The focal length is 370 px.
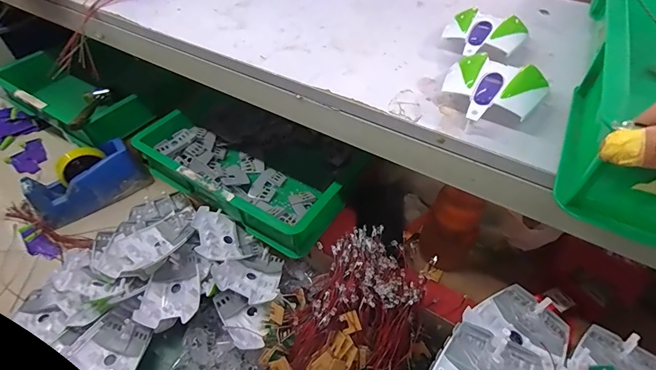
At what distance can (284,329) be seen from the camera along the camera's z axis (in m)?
0.516

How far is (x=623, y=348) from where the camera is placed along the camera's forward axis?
38.0 cm

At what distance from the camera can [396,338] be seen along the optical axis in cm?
48.3

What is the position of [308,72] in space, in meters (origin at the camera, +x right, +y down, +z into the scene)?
(-0.022, -0.127, 0.417)

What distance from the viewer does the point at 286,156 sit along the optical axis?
738mm

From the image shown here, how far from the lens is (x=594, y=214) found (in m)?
0.256

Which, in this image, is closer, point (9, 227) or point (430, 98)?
point (430, 98)

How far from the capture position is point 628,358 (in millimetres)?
374

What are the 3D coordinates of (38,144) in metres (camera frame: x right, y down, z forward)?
(-0.701, -0.097, 0.897)

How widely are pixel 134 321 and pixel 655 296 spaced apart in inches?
28.04

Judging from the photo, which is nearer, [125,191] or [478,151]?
[478,151]

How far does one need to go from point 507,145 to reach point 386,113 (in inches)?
4.51

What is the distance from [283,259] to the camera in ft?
2.025

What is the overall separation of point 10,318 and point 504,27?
0.837 m

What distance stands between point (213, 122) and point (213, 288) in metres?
0.366

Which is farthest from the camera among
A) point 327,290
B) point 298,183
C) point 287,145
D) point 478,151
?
point 287,145

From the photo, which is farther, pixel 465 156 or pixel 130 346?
pixel 130 346

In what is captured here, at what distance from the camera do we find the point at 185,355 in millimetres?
561

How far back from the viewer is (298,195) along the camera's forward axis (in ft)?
2.115

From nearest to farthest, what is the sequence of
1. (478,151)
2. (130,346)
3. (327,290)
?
1. (478,151)
2. (327,290)
3. (130,346)

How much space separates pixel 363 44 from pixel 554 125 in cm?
24.0

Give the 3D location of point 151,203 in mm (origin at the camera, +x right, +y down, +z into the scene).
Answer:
(-331, 34, 693)

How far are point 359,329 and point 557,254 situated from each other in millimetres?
302
